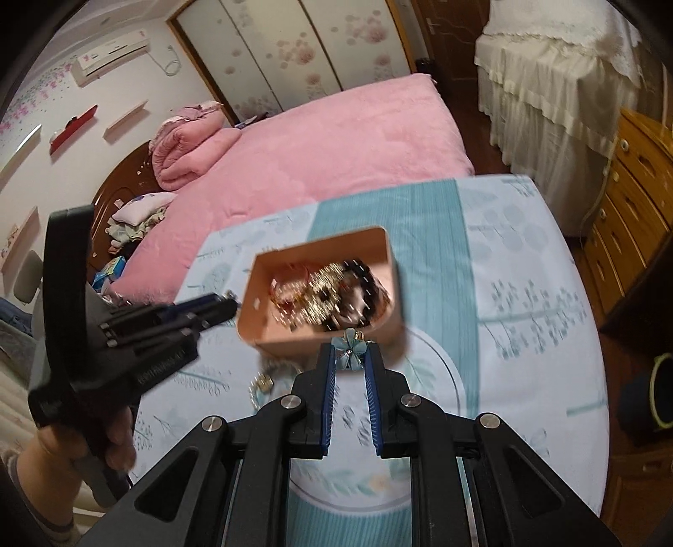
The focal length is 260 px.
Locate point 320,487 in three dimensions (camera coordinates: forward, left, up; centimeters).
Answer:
(19.0, 2.6, -18.6)

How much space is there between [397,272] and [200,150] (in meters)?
1.846

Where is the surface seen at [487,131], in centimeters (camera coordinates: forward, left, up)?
(151.9, -109.4, 124.2)

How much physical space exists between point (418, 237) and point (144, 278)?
1.143 m

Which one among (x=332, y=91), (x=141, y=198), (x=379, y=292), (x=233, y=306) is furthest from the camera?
(x=332, y=91)

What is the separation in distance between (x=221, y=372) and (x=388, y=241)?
10.56 inches

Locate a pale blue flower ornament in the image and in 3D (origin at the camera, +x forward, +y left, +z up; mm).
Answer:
[349,347], at (126, -1, -29)

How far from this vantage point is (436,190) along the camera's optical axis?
352 mm

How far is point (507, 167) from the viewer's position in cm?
122.2

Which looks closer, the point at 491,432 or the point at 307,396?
the point at 491,432

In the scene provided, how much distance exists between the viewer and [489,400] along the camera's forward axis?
0.187m

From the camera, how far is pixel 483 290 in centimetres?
24.6

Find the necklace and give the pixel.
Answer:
(263,384)

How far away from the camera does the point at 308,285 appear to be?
1.023ft

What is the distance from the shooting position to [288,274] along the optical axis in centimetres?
34.6

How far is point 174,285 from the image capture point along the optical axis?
761 millimetres

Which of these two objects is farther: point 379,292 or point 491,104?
point 491,104

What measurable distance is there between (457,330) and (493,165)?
5.029ft

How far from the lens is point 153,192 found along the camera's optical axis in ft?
4.814
